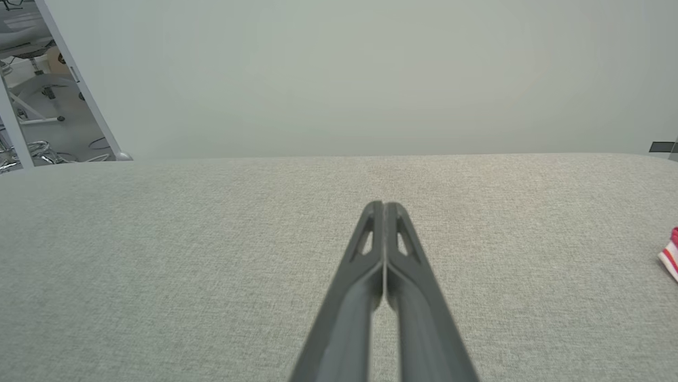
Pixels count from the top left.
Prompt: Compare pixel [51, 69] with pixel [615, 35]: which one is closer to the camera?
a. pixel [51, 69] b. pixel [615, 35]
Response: b

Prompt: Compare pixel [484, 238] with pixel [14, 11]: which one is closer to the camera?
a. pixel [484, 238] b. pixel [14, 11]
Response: a

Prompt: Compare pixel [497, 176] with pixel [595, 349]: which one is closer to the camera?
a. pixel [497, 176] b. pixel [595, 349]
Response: b

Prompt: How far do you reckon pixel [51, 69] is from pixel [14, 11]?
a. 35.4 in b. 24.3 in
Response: a

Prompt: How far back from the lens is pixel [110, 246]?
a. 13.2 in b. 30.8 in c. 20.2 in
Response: a

